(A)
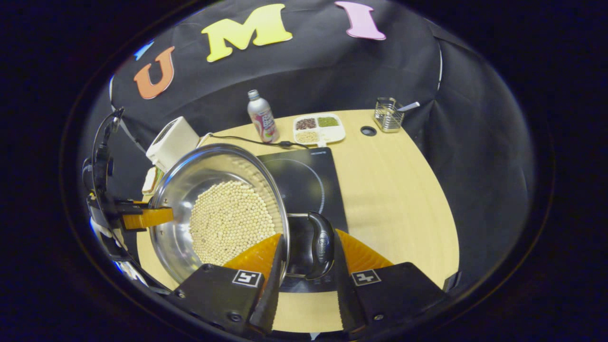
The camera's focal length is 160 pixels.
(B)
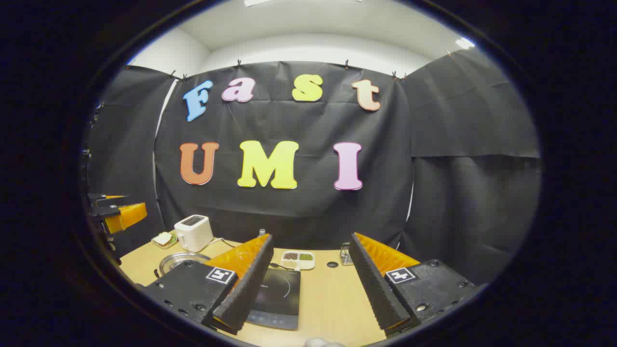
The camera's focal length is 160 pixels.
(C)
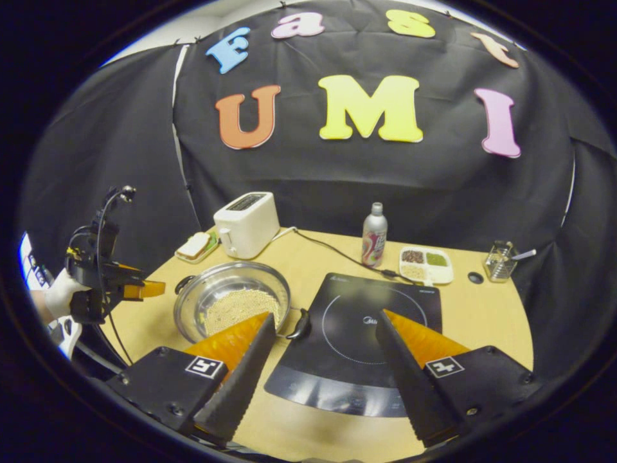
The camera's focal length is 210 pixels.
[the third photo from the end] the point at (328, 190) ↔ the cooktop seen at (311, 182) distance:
1.6 inches
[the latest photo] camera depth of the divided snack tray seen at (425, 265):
20.9 inches
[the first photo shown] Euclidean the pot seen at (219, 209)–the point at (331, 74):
25.2 inches
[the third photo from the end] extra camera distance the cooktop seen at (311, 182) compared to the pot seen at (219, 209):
4.1 inches
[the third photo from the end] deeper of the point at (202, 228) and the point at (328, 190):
the point at (328, 190)
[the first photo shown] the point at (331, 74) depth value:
19.5 inches
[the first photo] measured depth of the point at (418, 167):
13.4 inches
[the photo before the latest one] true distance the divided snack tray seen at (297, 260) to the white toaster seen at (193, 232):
21.3 inches
